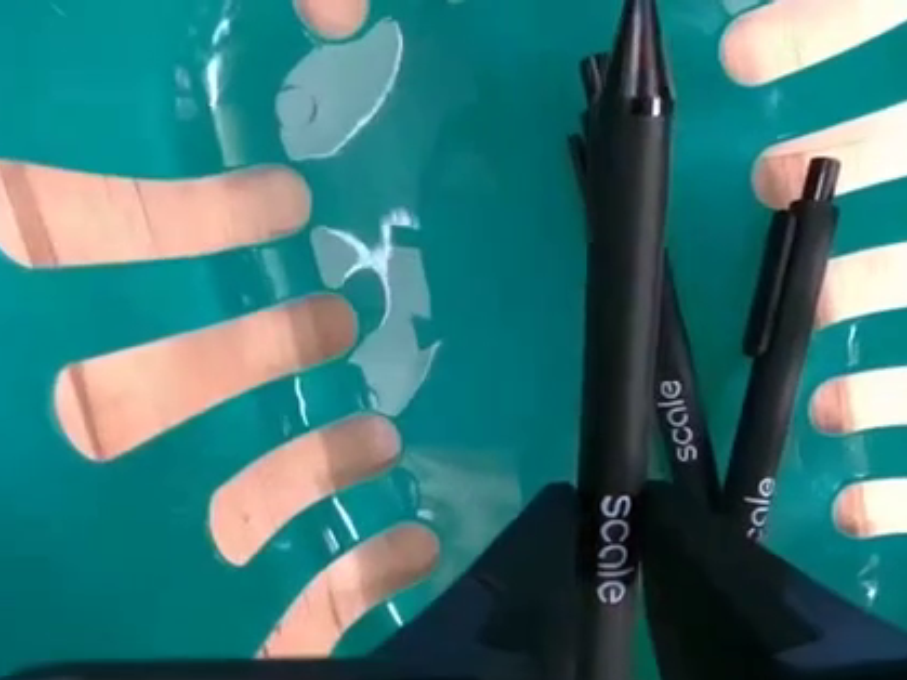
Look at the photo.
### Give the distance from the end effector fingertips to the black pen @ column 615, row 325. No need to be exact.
It's 0.03m.

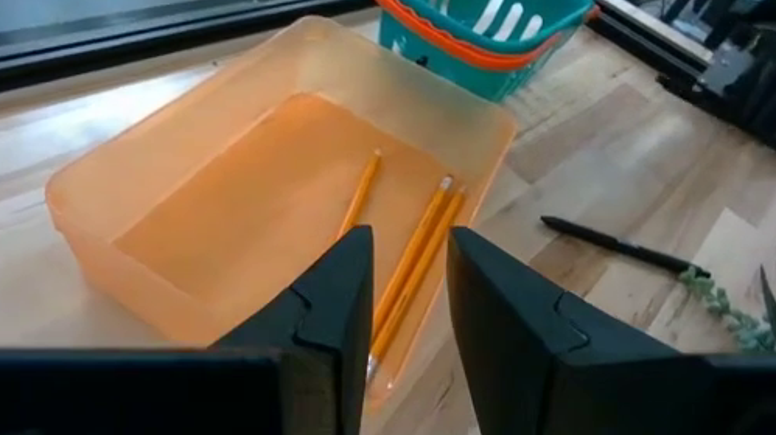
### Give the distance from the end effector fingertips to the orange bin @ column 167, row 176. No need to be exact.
It's 0.25m.

